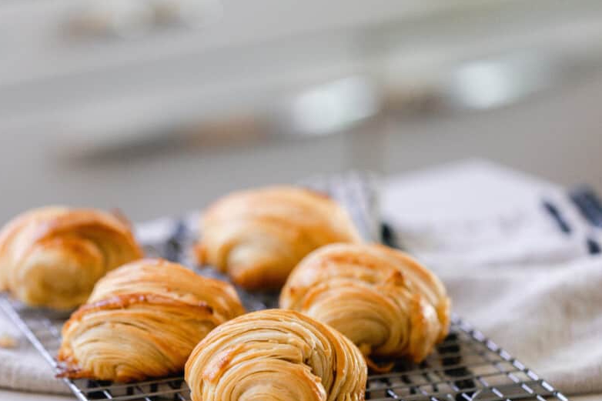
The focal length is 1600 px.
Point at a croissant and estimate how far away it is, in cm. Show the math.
Pixel: (144, 322)
Edge pixels: (59, 356), (231, 285)
Size in the image = √((231 - 59)² + (356 - 285)²) = 186 px
Actual size ≈ 10.6 cm
Depth = focal length · actual size / size in the image = 1600 · 10.6 / 186 = 91.2 cm
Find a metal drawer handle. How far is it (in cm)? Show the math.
Pixel: (240, 125)
Edge pixels: (65, 154), (378, 99)
Size in the image = √((378 - 65)² + (154 - 99)²) = 318 px
Actual size ≈ 35.9 cm
Depth = focal length · actual size / size in the image = 1600 · 35.9 / 318 = 180.6 cm
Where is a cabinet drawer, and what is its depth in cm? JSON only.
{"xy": [39, 178], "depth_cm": 168.2}
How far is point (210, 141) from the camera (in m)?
1.796
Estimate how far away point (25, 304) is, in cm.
102.3
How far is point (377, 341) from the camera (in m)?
0.936
